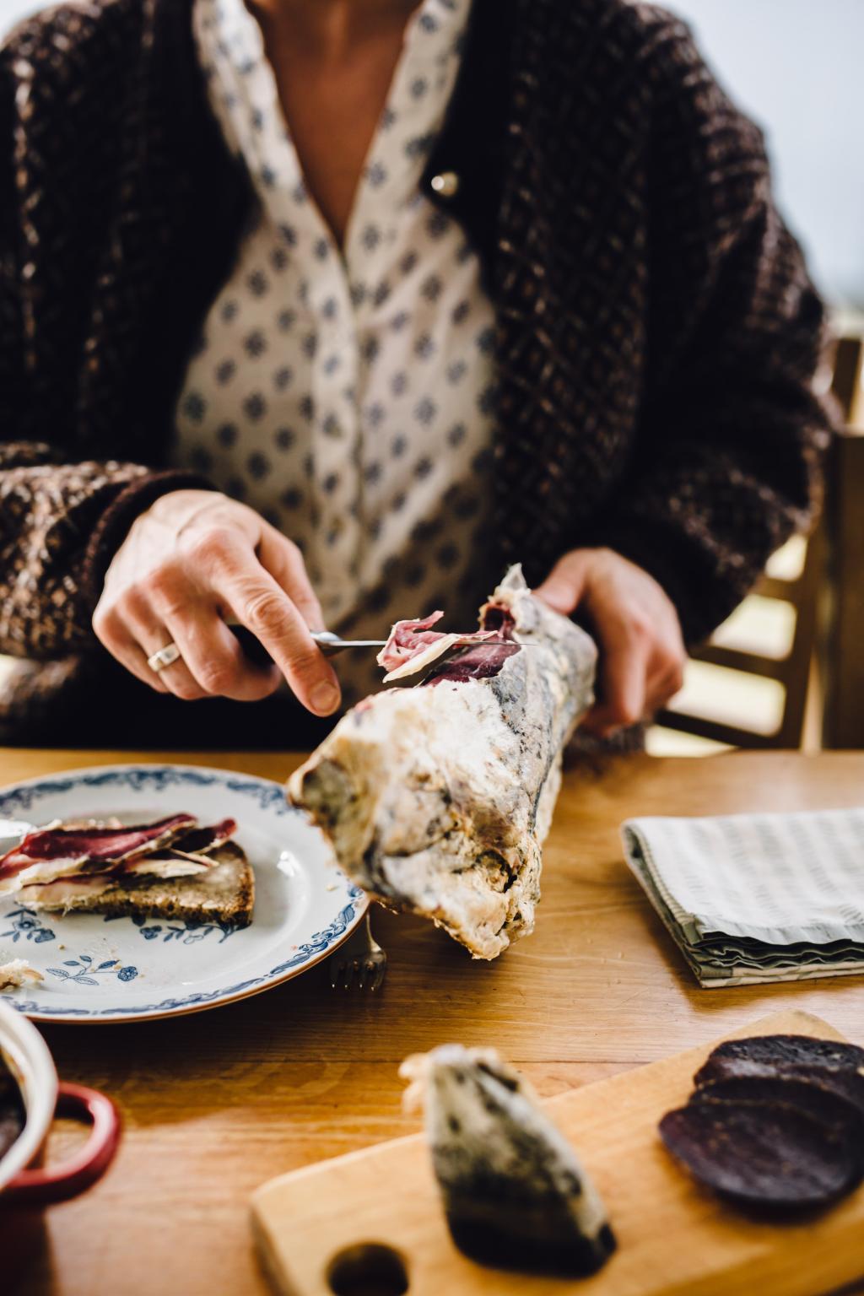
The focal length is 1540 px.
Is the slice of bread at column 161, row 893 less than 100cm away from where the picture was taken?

yes

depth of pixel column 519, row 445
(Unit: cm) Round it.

108cm

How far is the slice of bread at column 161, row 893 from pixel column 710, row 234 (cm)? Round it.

62cm

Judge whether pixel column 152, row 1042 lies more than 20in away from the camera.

yes

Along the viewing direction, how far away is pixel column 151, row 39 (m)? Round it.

1.07m

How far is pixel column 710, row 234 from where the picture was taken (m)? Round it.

1.10m

